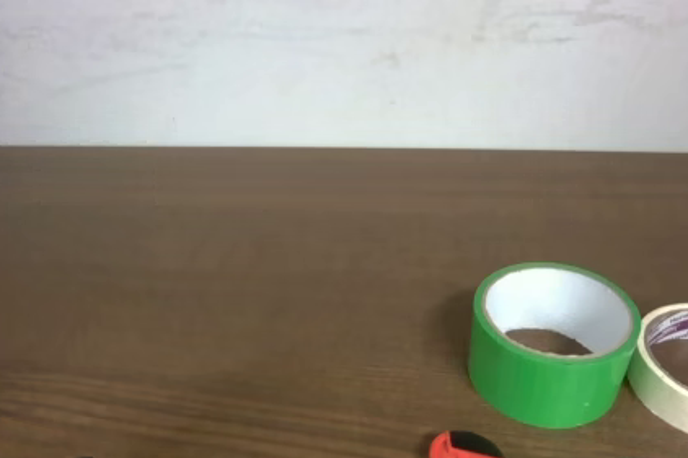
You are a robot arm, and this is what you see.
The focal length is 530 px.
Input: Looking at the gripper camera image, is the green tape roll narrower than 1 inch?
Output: no
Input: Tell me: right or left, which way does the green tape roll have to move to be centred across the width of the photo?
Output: left
